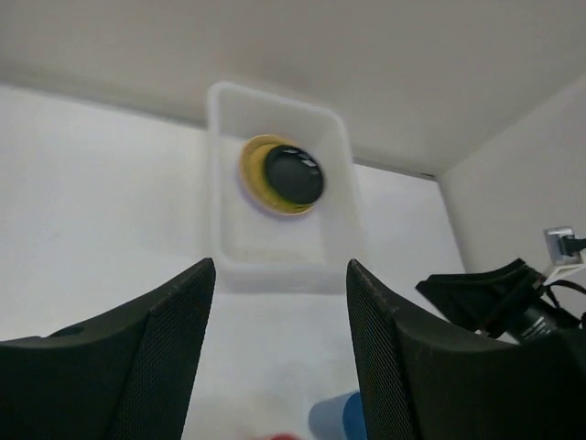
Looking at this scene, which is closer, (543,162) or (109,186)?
(109,186)

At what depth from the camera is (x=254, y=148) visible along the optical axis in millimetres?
732

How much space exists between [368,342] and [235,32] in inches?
25.73

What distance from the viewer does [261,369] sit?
601mm

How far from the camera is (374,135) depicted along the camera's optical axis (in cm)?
90.8

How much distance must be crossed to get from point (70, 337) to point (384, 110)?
0.847 meters

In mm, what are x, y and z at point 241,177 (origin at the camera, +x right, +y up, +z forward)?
(-101, 89, 701)

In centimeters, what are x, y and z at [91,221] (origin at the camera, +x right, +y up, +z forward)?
(-32.7, 0.3, 57.8)

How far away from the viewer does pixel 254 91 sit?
69.6 cm

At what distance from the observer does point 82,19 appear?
586 mm

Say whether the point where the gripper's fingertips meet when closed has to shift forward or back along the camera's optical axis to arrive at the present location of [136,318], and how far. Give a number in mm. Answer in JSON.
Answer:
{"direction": "back", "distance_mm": 64}

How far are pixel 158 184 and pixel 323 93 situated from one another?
39.1 cm

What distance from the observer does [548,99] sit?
0.820m

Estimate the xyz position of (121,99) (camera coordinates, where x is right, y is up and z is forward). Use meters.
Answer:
(-0.332, 0.240, 0.691)

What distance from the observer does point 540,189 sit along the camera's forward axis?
0.846 m

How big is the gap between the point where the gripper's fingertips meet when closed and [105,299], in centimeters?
49.2

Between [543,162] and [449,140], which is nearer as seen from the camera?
[543,162]

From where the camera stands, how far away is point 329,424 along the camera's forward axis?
553 millimetres

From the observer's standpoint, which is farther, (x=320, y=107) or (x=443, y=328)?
(x=320, y=107)

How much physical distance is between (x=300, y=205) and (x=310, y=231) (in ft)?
0.223

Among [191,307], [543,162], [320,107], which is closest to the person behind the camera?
[191,307]

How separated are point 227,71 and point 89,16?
24.1 centimetres

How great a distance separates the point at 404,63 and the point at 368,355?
2.400ft

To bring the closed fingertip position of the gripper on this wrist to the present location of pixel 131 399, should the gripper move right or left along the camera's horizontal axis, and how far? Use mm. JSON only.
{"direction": "left", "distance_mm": 28}

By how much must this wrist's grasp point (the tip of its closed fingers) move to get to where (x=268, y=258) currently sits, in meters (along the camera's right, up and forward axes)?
(-0.040, -0.051, 0.538)

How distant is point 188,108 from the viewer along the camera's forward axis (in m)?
0.750

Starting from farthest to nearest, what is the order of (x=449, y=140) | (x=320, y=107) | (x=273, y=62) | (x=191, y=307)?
1. (x=449, y=140)
2. (x=320, y=107)
3. (x=273, y=62)
4. (x=191, y=307)
